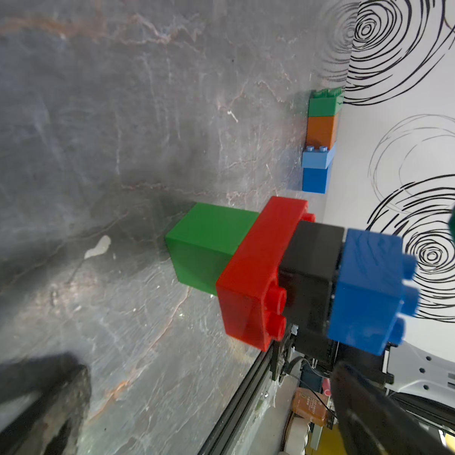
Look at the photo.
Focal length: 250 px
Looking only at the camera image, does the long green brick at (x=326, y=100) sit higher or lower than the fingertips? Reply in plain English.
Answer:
The long green brick at (x=326, y=100) is higher in the camera image.
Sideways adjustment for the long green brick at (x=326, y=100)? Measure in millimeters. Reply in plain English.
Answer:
The lateral move that lines the hand up with the long green brick at (x=326, y=100) is 144 mm to the right.
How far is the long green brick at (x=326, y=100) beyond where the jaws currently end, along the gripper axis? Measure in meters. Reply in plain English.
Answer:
In the pointing direction, the distance still to close between the jaws and the long green brick at (x=326, y=100) is 0.282 m.
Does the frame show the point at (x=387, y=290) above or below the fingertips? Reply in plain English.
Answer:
The point at (x=387, y=290) appears above the fingertips in the frame.
